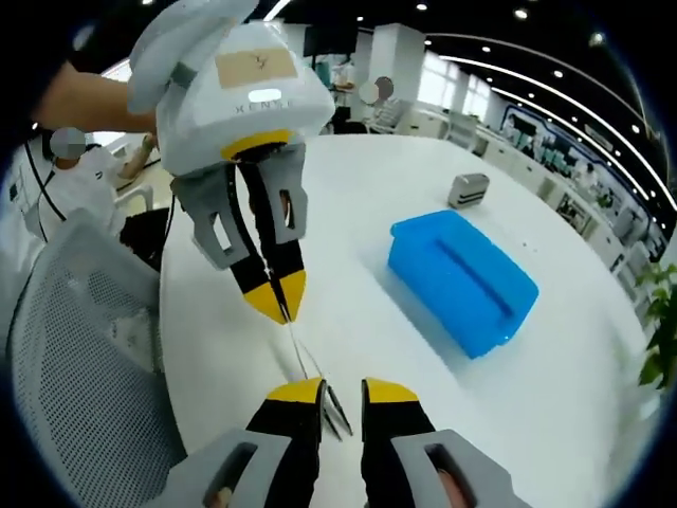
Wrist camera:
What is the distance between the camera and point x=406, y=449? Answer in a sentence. Measured from the camera, point x=406, y=449 is 1.8 inches away.
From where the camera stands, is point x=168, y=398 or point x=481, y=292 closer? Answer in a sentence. Of point x=168, y=398 and point x=481, y=292, the shallower in depth is point x=168, y=398.
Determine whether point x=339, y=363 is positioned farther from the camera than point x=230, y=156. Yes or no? yes
